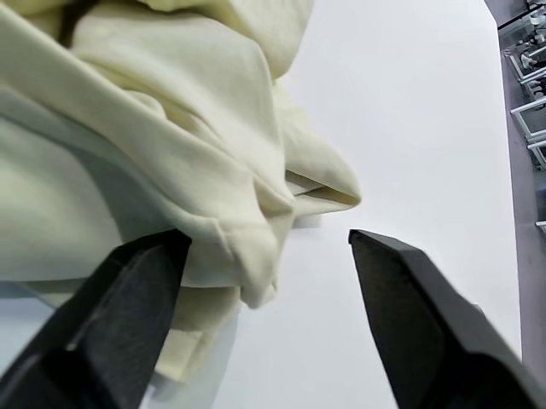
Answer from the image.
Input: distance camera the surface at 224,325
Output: Approximately 4.7 inches.
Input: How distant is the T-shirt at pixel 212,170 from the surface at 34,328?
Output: ~3.1 inches
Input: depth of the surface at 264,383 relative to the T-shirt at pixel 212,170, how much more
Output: Close to 2.0 inches.
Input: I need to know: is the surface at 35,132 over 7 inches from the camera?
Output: no
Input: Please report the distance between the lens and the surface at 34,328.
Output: I'd estimate 3.3 inches.
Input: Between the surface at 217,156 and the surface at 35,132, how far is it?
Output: 2.1 inches or so.
